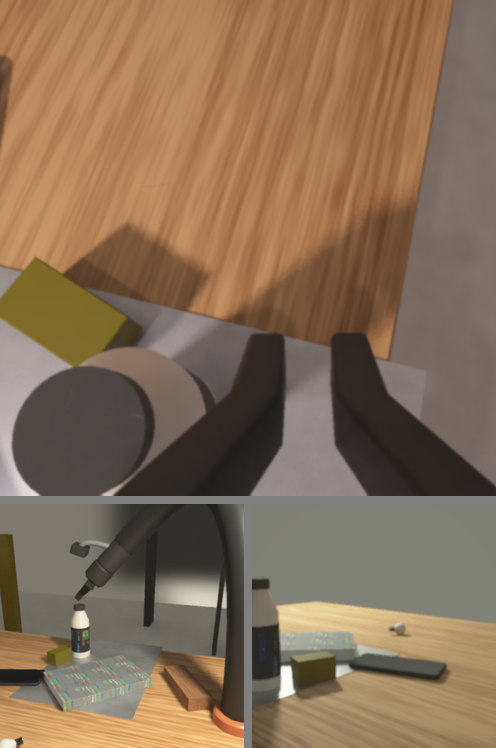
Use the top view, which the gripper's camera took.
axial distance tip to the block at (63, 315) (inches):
3.8
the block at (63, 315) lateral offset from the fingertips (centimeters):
11.2 left
